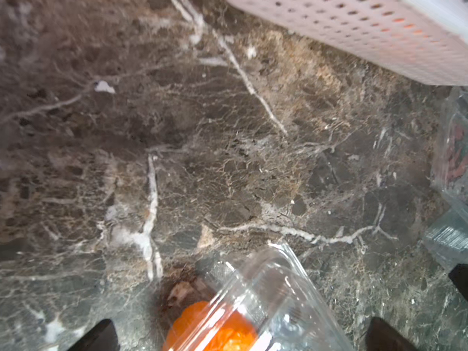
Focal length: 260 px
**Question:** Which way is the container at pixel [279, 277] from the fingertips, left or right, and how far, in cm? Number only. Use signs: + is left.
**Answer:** -3.2

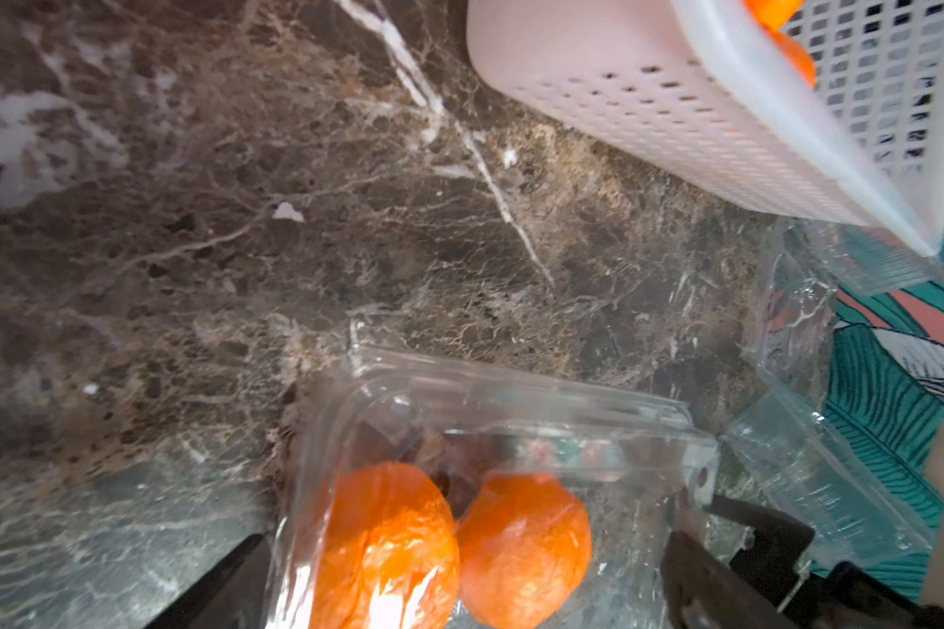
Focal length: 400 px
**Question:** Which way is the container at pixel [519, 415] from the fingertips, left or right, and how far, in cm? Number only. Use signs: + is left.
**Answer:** -2.8

